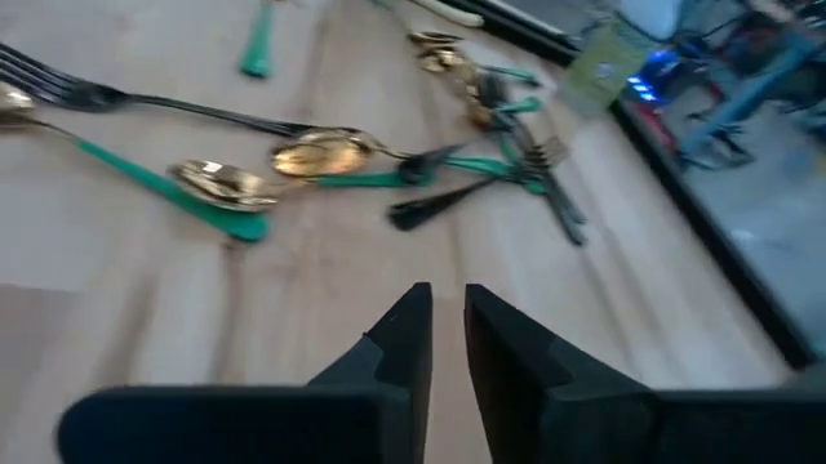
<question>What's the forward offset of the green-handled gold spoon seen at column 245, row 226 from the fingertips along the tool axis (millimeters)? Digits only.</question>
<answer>100</answer>
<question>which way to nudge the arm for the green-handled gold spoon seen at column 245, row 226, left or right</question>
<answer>left</answer>
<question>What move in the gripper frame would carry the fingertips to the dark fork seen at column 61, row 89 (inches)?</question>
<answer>left 7.5 / up 1.9 / forward 5.1</answer>
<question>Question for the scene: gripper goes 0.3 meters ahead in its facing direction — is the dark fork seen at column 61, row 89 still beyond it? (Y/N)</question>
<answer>N</answer>
